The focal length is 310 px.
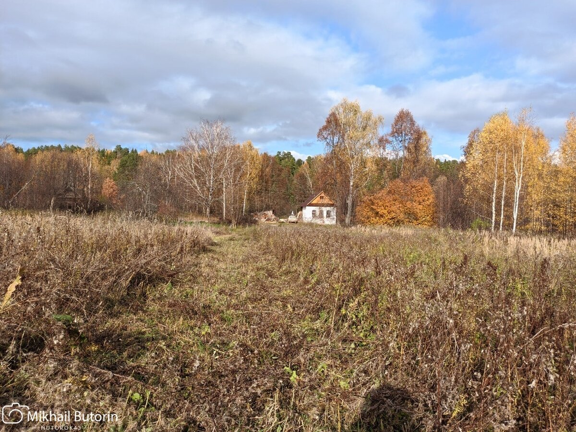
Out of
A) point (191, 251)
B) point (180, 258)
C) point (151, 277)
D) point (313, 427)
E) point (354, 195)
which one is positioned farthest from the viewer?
point (354, 195)

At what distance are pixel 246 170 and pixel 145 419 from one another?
129ft

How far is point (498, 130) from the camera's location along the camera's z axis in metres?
20.9

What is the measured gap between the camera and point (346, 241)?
934 cm

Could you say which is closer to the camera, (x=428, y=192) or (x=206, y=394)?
(x=206, y=394)

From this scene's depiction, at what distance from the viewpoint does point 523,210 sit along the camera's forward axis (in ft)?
77.0

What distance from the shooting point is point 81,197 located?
92.6ft

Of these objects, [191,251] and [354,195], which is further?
[354,195]

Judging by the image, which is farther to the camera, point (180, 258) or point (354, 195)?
point (354, 195)

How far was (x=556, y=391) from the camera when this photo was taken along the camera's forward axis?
7.47 ft

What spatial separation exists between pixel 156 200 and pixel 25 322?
27.8m

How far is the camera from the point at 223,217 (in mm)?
28750

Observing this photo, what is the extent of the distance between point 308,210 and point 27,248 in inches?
1434

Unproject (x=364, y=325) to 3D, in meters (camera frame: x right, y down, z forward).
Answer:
(1.03, 1.48, 4.12)

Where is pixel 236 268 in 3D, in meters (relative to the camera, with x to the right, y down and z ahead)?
(-1.36, 1.39, 8.12)

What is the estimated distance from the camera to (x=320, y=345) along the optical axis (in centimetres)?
366

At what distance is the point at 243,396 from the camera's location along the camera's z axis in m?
2.58

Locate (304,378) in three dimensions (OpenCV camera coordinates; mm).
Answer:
(154, 1558, 2926)

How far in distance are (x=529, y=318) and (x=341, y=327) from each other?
208 cm

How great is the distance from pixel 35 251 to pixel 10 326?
1.78 metres

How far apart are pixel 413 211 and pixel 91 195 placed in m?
34.0

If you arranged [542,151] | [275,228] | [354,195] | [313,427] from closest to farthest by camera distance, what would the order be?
[313,427] → [275,228] → [542,151] → [354,195]

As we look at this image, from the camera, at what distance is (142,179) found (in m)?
30.0
